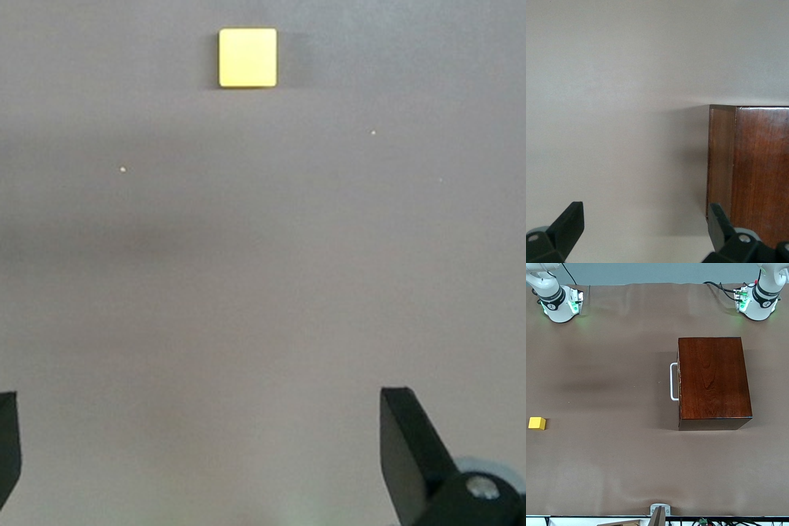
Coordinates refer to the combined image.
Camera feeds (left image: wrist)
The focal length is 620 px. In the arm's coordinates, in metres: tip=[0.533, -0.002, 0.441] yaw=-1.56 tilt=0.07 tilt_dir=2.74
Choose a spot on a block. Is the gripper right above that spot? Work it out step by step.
Block: at (247, 56)
Going straight down, the gripper lands at: (238, 155)
Offset right in the picture: about 0.010 m
Offset up in the picture: about 0.094 m
Picture right, in the arm's axes = (cos(yaw), sin(yaw)) = (cos(-1.56), sin(-1.56)) = (0.011, -1.000)
Picture up, in the arm's axes = (-sin(yaw), cos(yaw)) = (1.000, 0.011)
Move = offset right * picture right + offset up * picture up = 0.010 * (0.011, -1.000) + 0.094 * (1.000, 0.011) = (0.094, -0.009) m
New position = tip + move = (0.533, -0.002) + (0.094, -0.009) = (0.627, -0.011) m
Length of the move = sqrt(0.094^2 + (-0.009)^2) = 0.094 m
Lined up (within 0.02 m)? 0.094 >= 0.02, so no
